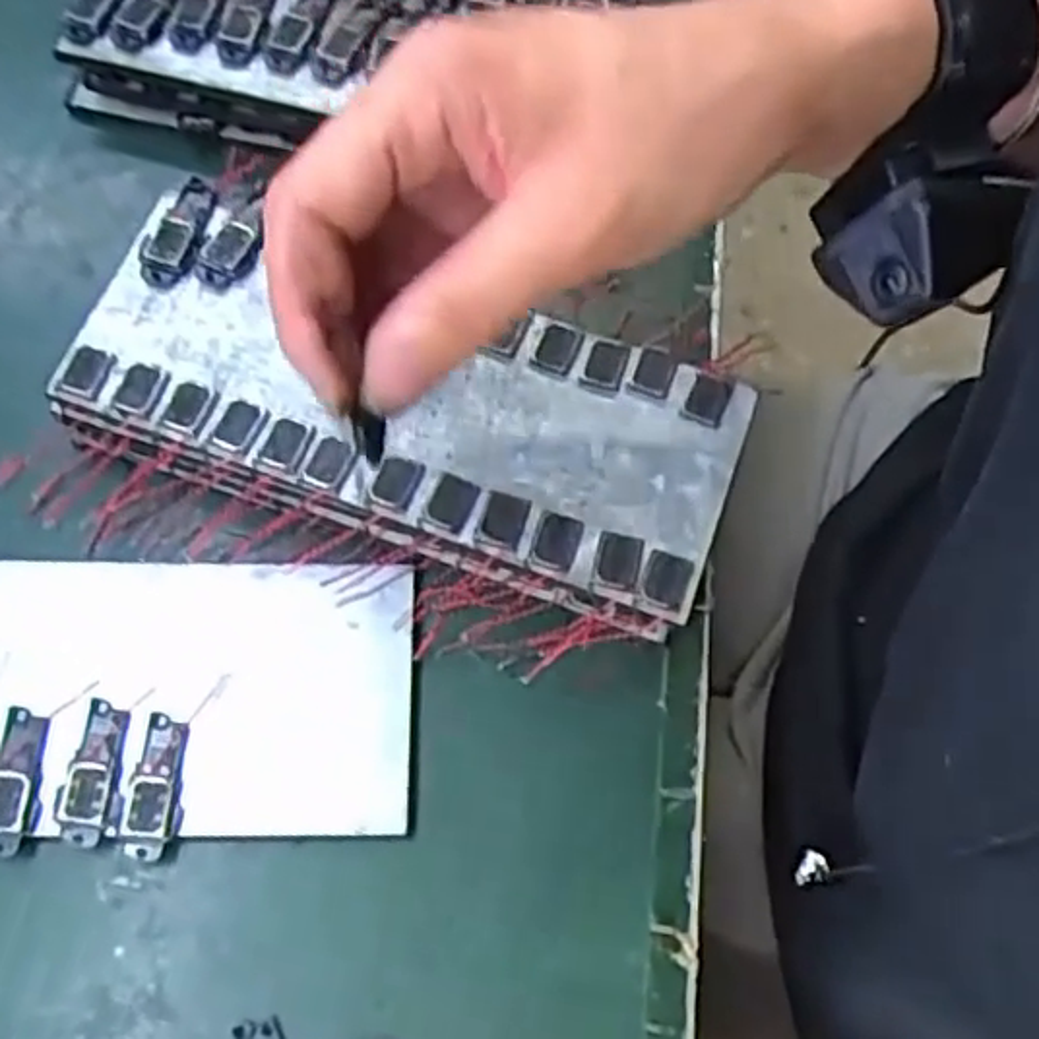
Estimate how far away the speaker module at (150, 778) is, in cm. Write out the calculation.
Opposite edges: (167, 715), (140, 862)
Actual size ≈ 4.2 cm
Size in the image = √((167 - 140)² + (862 - 715)²) = 149 px
Focal length ≈ 1100 px
Depth = focal length × actual size / size in the image = 1100 × 4.2 / 149 = 31.0 cm
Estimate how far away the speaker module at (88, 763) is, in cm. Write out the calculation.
Opposite edges: (107, 701), (71, 844)
Actual size ≈ 4.2 cm
Size in the image = √((107 - 71)² + (844 - 701)²) = 147 px
Depth = focal length × actual size / size in the image = 1100 × 4.2 / 147 = 31.4 cm
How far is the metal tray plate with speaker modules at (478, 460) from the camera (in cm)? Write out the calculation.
Opposite edges: (103, 293), (718, 523)
Actual size ≈ 19.8 cm
Size in the image = √((718 - 103)² + (523 - 293)²) = 657 px
Depth = focal length × actual size / size in the image = 1100 × 19.8 / 657 = 33.2 cm
